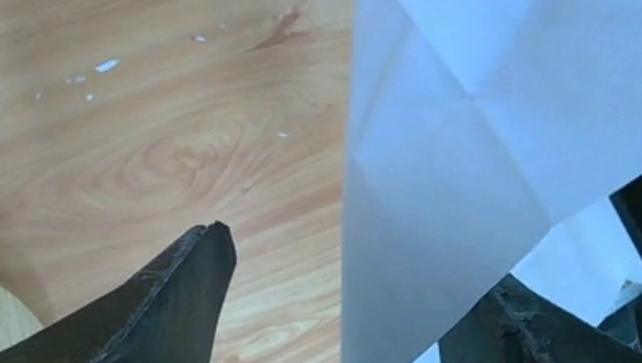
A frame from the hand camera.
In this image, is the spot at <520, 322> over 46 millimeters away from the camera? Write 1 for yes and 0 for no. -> 1
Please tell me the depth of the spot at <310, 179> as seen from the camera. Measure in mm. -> approx. 327 millimeters
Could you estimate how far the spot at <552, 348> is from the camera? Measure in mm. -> approx. 86 millimeters
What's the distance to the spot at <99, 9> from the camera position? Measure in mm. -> approx. 273 millimeters
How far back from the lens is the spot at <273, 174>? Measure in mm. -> approx. 318 millimeters
